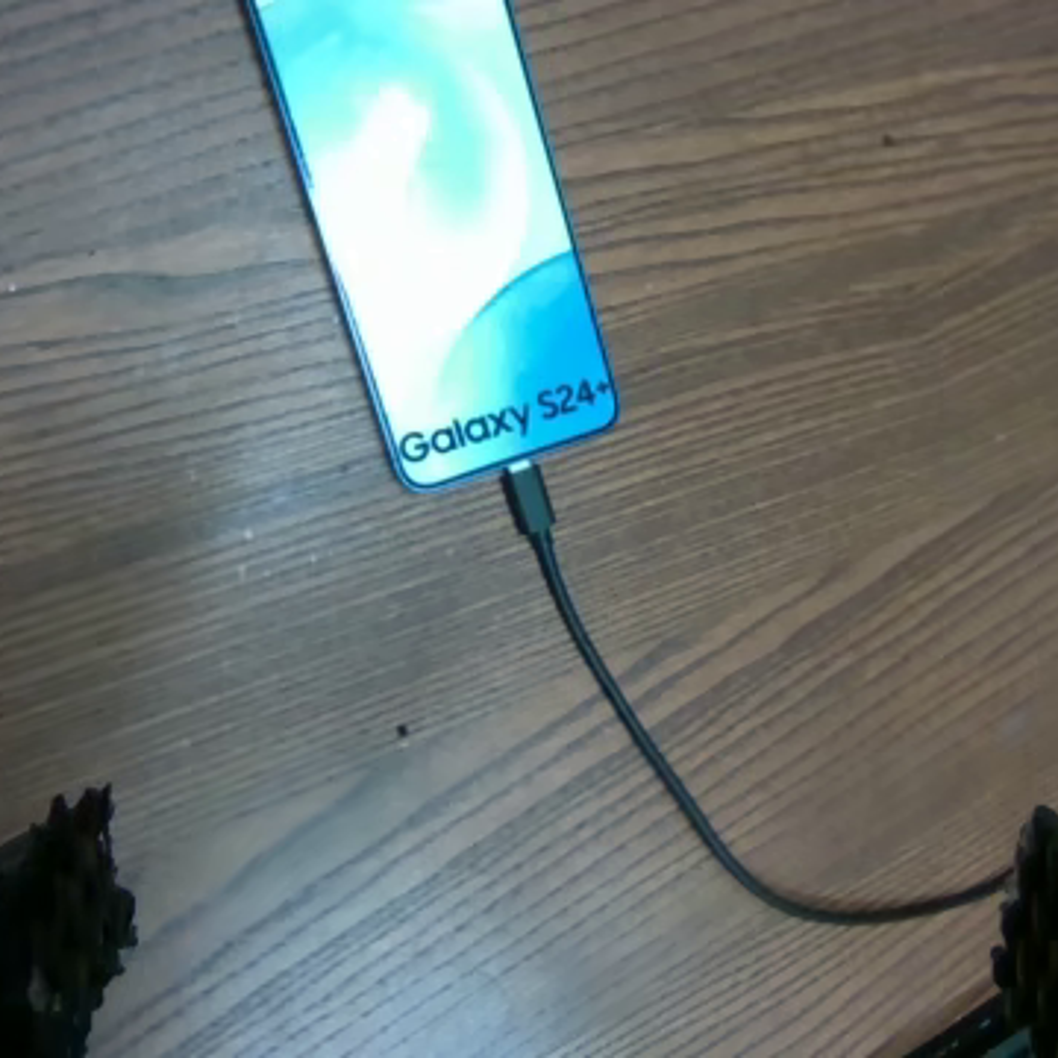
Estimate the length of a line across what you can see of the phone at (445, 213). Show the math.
Actual span ~ 7.3 cm
Endpoints: (326, 250), (553, 180)
Span in the image = sqrt((553 - 326)**2 + (250 - 180)**2) = 238 px
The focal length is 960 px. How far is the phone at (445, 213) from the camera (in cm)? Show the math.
Depth = focal length * actual span / span in the image = 960 * 7.3 / 238 = 29.4 cm
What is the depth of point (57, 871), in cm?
8.8
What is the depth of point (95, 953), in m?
0.096
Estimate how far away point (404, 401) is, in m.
0.281
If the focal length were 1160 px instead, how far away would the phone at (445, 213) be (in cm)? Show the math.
Depth = focal length * actual span / span in the image = 1160 * 7.3 / 238 = 35.6 cm
